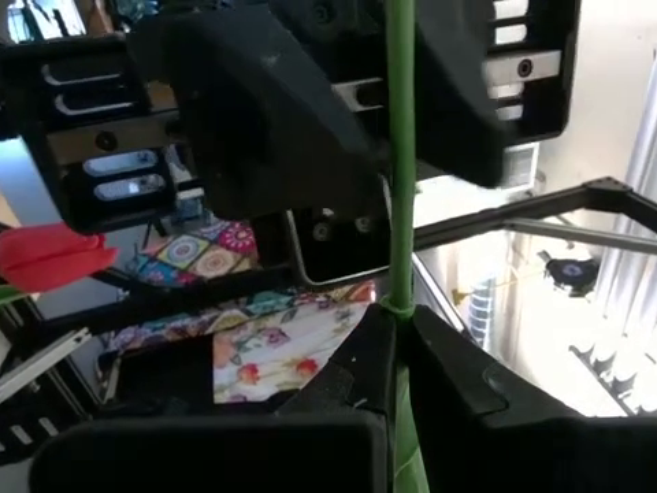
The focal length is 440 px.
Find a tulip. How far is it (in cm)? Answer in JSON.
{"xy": [44, 258], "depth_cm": 19.8}
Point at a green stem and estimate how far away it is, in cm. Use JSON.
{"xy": [405, 121], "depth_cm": 8.8}
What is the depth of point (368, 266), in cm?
18.4
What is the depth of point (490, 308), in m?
3.809
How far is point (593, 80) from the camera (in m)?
2.614
